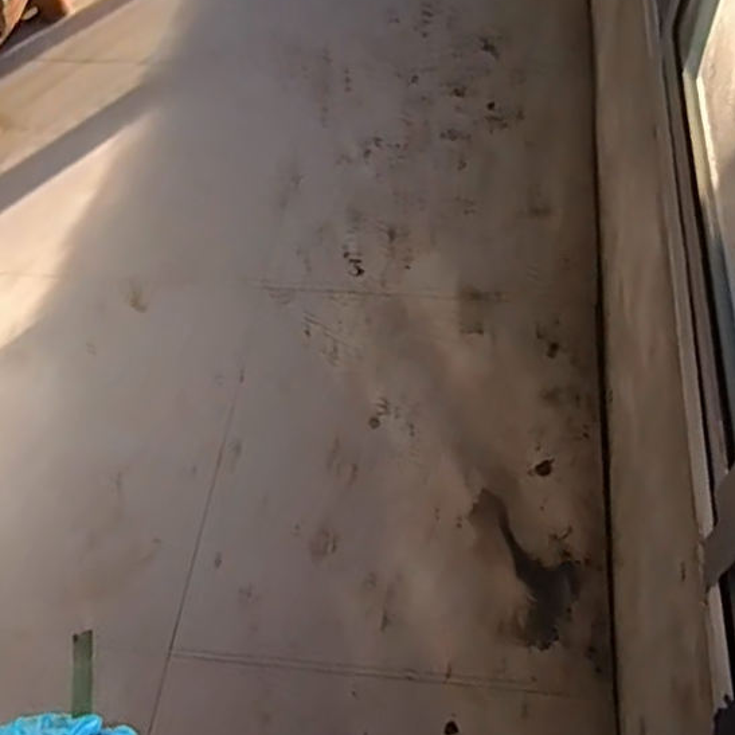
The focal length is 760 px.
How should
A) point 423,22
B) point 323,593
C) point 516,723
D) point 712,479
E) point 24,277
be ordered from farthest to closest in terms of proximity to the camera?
point 423,22 > point 24,277 > point 323,593 > point 516,723 > point 712,479

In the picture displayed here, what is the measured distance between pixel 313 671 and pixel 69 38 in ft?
6.066

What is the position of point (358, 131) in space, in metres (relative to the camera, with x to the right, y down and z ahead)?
(-0.020, -0.609, 1.931)

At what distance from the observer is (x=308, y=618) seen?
1.349 meters

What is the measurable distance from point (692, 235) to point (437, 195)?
3.057 feet

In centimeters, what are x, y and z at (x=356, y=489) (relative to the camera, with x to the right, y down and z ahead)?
(-1.6, 22.7, 145.0)

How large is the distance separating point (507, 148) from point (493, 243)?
0.291m

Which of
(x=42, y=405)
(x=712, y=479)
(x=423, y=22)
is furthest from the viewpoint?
(x=423, y=22)

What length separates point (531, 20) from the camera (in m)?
2.083

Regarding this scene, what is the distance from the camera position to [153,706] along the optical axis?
1292 millimetres

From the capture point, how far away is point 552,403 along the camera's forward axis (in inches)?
59.40

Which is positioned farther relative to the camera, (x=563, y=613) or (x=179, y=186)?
(x=179, y=186)

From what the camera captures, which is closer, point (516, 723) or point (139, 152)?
point (516, 723)

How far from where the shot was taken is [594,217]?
1758mm

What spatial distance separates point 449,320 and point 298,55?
37.68 inches

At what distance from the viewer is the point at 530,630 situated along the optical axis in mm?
1297

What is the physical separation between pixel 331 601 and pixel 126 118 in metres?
1.348

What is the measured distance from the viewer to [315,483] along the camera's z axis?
1464mm

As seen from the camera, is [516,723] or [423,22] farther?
[423,22]

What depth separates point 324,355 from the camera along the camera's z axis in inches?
62.87

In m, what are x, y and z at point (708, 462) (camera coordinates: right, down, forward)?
(0.364, 0.100, 0.796)

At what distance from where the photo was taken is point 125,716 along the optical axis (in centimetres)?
127.8

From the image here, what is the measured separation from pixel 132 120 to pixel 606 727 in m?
1.742
